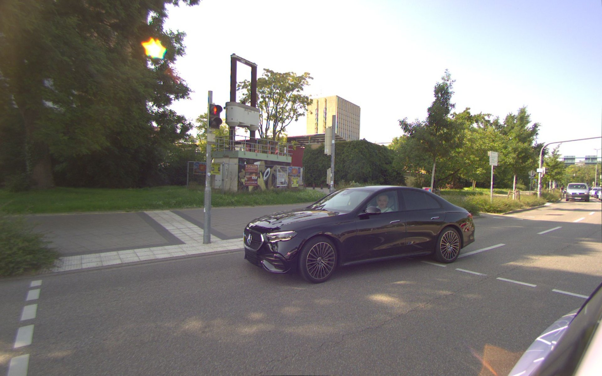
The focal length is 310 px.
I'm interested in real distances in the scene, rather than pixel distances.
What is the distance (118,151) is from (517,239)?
2075 centimetres

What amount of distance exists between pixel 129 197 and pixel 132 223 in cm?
592

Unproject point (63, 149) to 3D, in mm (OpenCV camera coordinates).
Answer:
(-8352, -1196, 11123)

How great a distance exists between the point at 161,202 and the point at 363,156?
2838 centimetres

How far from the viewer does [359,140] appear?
38.0m

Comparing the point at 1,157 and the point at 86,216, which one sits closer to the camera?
the point at 86,216

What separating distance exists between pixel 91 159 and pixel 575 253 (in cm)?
2239

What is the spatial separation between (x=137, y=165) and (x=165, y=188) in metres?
2.53

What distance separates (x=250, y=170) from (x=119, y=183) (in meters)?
9.47

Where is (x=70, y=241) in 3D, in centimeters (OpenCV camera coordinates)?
(-503, 122, 690)

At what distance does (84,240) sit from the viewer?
278 inches

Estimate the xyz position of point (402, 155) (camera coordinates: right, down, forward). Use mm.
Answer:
(10885, -2870, 32029)

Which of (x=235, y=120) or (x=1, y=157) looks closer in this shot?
(x=1, y=157)

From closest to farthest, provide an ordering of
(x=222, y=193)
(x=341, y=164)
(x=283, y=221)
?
(x=283, y=221) < (x=222, y=193) < (x=341, y=164)

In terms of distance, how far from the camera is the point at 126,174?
21.2 metres

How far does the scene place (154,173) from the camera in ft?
76.7

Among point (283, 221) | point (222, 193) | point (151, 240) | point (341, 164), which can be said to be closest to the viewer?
point (283, 221)

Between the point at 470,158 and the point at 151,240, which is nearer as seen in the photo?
the point at 151,240

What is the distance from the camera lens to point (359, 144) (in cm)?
3785

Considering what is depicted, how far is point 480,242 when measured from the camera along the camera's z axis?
314 inches

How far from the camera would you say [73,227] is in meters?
8.34

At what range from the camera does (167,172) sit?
24209 millimetres

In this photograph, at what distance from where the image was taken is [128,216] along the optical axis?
10.3 m
